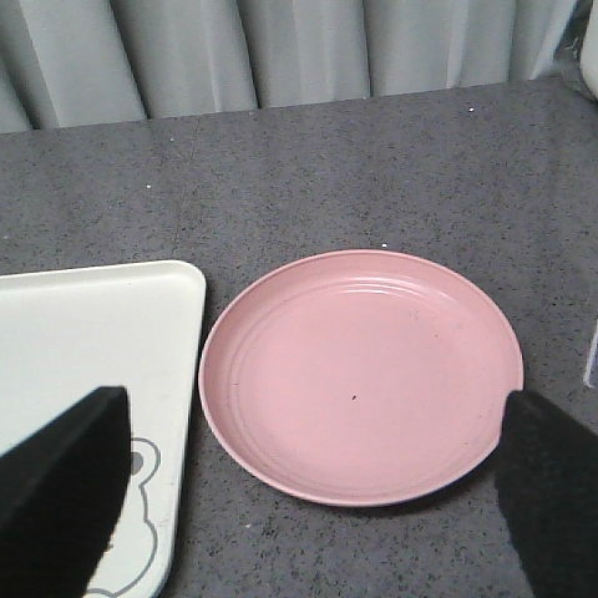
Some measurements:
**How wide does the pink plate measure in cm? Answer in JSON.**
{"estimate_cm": 19.7}

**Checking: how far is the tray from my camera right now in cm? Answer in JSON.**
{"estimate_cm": 45.3}

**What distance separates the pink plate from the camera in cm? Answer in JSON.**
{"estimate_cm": 40.5}

